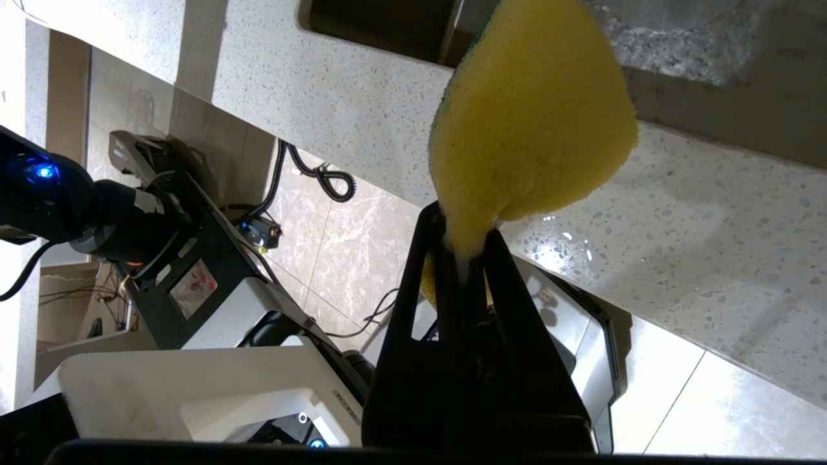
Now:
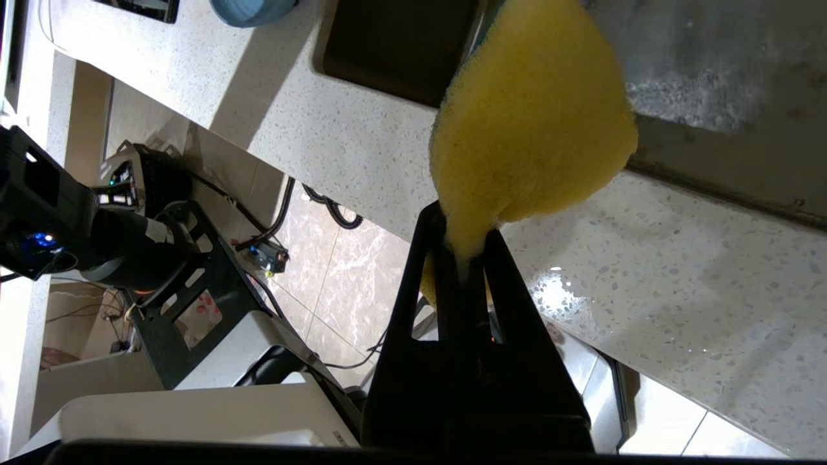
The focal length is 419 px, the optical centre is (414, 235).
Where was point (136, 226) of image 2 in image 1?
[123, 196]
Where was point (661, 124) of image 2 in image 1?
[653, 75]
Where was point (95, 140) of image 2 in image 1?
[77, 118]
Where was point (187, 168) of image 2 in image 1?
[174, 146]
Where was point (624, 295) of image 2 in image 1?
[617, 239]
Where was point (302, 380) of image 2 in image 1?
[300, 342]
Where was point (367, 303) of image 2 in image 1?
[362, 276]
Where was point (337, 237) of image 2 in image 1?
[329, 211]
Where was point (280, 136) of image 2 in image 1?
[268, 98]
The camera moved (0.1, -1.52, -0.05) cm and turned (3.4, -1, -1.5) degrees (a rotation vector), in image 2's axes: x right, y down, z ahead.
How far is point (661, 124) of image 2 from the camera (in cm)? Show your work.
Match in image 1: (653, 75)
Lens distortion: small
Without the rotation = (653, 75) rotated by (-3.4, 1, 1.5) degrees = (662, 108)
Parallax in y = 108 - 124 = -16 px
Pixels from centre = 108 - 235 = -127 px
Depth = (focal length * move down - pixels from centre * move ahead) / parallax = (419 * (-1.52) - (-127) * (-0.05)) / (-16) = (-636.88 - 6.35) / (-16) = -643.23 / (-16) = 40.2 cm
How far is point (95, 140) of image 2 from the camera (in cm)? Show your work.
Match in image 1: (77, 118)
Lens distortion: small
Without the rotation = (77, 118) rotated by (-3.4, 1, 1.5) degrees = (97, 137)
Parallax in y = 137 - 140 = -3 px, too small to triangulate
Depth ≈ 273.6 cm
